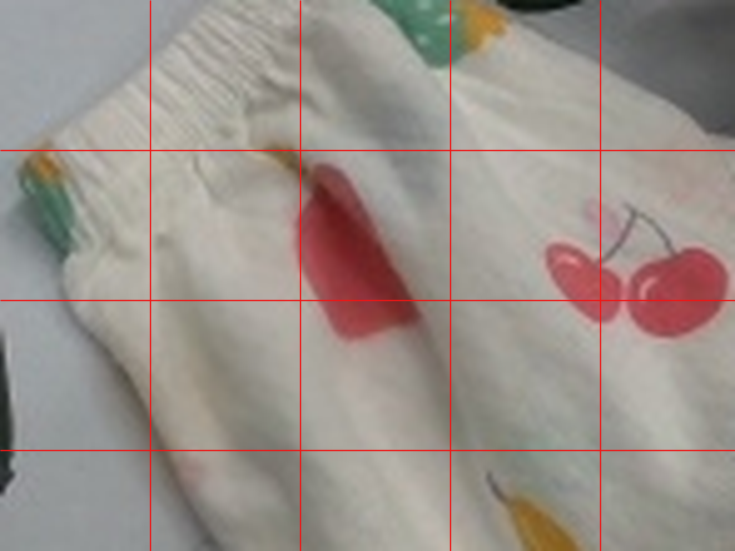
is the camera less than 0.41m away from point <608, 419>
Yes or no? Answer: Yes.
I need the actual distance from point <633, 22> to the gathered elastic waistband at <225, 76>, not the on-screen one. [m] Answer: 0.115m.
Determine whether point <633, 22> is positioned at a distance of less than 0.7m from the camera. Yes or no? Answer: Yes.
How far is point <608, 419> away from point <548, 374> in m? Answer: 0.012m.
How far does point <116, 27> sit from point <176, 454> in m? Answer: 0.093m.
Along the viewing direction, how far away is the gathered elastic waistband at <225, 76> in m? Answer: 0.215m.
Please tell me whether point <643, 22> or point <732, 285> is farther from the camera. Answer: Point <643, 22>.
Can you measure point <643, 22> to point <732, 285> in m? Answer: 0.108m.
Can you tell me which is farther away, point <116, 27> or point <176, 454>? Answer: Point <116, 27>.
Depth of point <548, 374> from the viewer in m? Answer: 0.177m.
